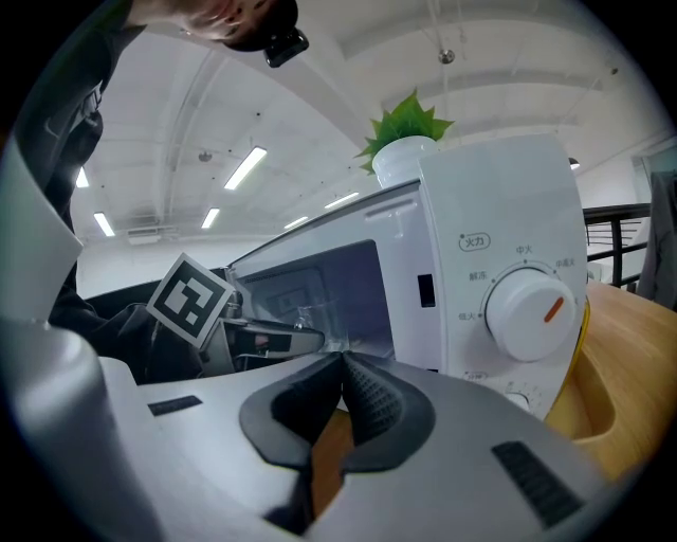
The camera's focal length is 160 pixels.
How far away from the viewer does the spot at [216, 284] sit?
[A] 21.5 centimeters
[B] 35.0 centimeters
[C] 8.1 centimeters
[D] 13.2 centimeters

D

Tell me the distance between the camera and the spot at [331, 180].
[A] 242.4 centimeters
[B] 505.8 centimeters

B

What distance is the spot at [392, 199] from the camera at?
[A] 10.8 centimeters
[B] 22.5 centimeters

A

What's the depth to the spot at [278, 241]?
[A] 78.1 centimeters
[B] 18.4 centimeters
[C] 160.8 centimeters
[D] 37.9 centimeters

B

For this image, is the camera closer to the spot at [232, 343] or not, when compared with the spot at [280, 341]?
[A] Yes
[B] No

A

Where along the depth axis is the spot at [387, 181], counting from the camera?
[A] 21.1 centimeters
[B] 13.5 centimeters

A

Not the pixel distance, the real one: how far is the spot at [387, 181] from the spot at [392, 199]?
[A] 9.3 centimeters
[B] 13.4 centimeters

B

